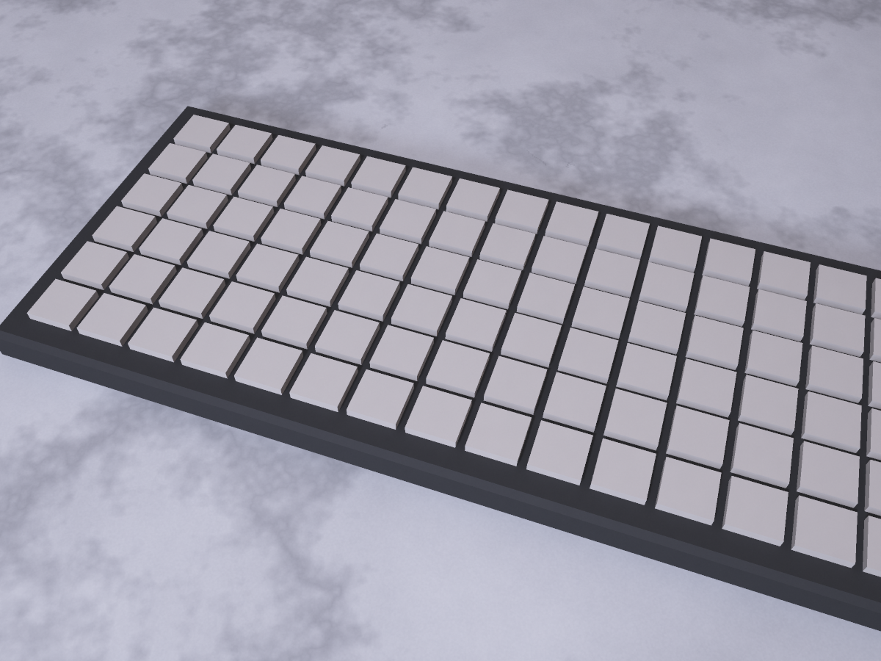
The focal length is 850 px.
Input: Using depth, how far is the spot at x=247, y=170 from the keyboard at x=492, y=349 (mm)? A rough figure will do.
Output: 125 mm.
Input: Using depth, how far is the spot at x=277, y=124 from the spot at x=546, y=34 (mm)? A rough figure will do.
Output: 142 mm.
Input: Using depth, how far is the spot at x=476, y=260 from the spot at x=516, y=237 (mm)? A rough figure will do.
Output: 17 mm.
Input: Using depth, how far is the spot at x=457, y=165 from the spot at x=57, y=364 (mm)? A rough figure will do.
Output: 172 mm.
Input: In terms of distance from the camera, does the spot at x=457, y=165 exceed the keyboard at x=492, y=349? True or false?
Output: True.
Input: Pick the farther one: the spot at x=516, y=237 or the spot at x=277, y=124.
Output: The spot at x=277, y=124.
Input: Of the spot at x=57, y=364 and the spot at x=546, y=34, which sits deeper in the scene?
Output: The spot at x=546, y=34.
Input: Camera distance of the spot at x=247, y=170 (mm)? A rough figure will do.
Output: 328 mm.
